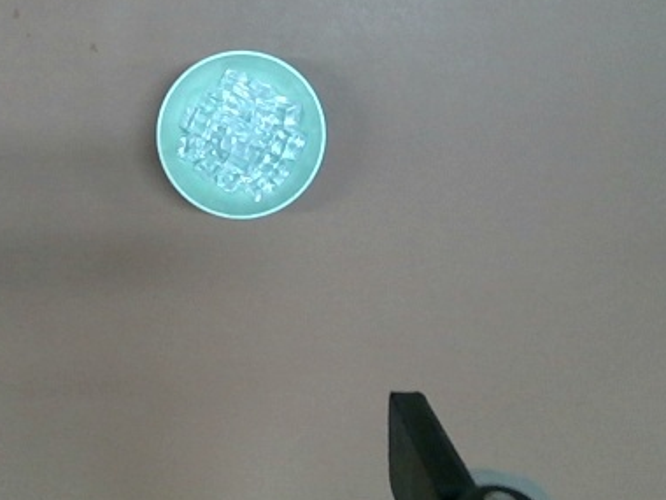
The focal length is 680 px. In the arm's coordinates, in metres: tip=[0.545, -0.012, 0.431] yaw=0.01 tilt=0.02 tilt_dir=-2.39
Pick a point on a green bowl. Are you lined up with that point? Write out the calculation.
Green bowl: at (200, 78)
Spot straight below the gripper: (223, 167)
Gap right in the image: about -0.017 m
Gap up in the image: about 0.075 m
Image right, in the arm's axes = (cos(yaw), sin(yaw)) = (cos(0.01), sin(0.01)) = (1.000, 0.010)
Image up, in the arm's axes = (-sin(yaw), cos(yaw)) = (-0.010, 1.000)
Move = gap right * image right + gap up * image up = -0.017 * (1.000, 0.010) + 0.075 * (-0.010, 1.000) = (-0.018, 0.075) m
Goal = tip + move = (0.545, -0.012) + (-0.018, 0.075) = (0.527, 0.063) m
Distance to move = sqrt((-0.018)^2 + 0.075^2) = 0.077 m
Lined up (within 0.02 m)? 0.077 >= 0.02, so no
